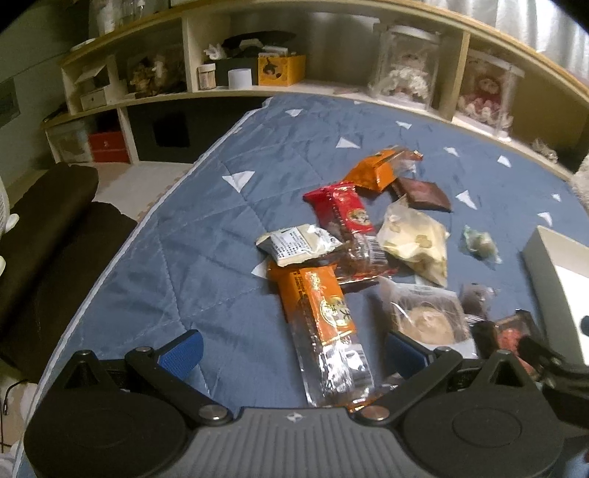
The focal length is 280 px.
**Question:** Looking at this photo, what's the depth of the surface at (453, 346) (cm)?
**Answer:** Close to 17.5 cm.

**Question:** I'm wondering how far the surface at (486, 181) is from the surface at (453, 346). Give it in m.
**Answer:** Around 0.363 m, point to point.

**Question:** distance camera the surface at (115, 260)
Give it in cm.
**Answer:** 25.6 cm, roughly.

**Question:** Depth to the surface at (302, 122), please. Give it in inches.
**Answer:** 17.1 in or so.

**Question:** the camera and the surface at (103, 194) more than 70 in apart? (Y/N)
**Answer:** N

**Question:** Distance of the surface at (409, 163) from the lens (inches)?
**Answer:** I'd estimate 13.9 in.

